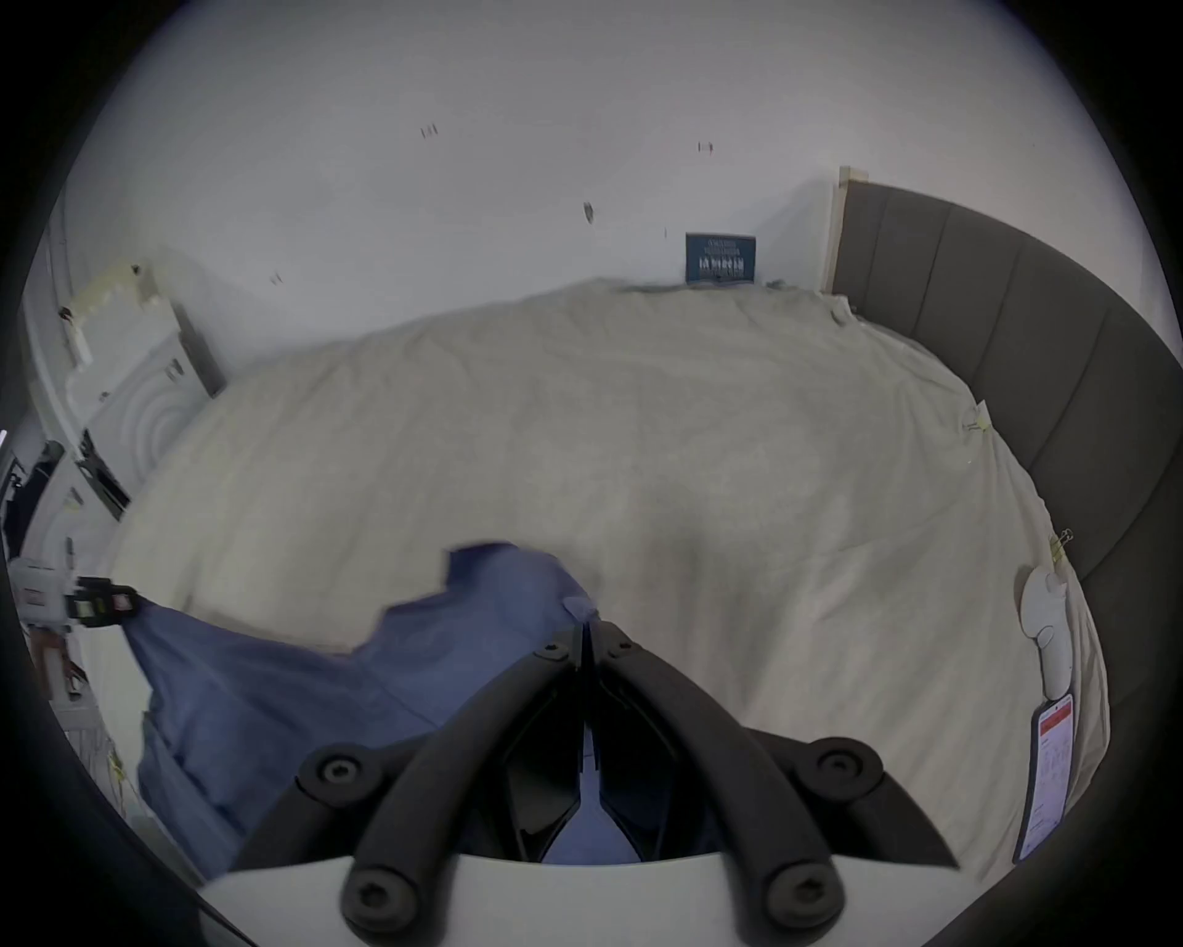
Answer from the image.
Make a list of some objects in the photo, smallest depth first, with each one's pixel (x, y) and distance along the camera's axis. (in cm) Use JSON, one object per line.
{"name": "beige bed sheet", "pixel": [790, 502], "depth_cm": 26.5}
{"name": "dark blue book", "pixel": [713, 258], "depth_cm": 71.8}

